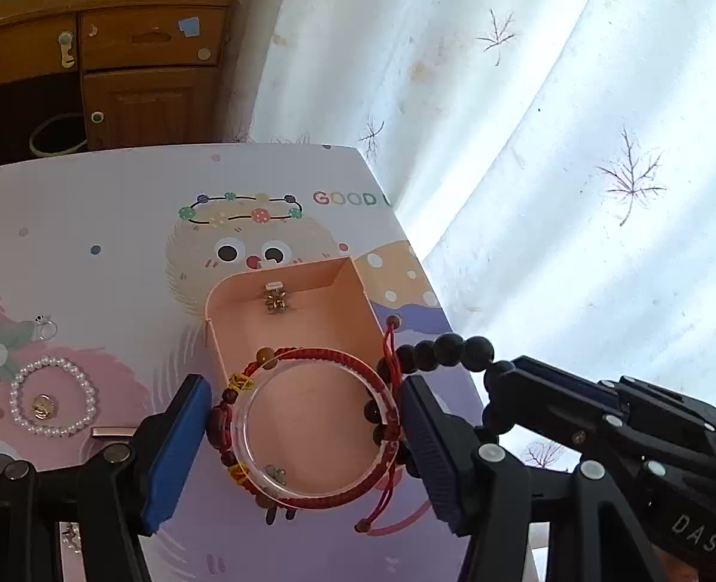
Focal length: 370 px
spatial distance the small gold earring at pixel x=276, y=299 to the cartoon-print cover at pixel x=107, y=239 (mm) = 175
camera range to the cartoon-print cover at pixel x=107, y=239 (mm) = 286
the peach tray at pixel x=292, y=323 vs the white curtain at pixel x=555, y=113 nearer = white curtain
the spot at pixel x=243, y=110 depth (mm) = 610
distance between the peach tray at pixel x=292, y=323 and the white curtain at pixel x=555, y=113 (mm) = 277
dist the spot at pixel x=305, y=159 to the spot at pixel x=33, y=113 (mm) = 762
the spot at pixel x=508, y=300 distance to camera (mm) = 333
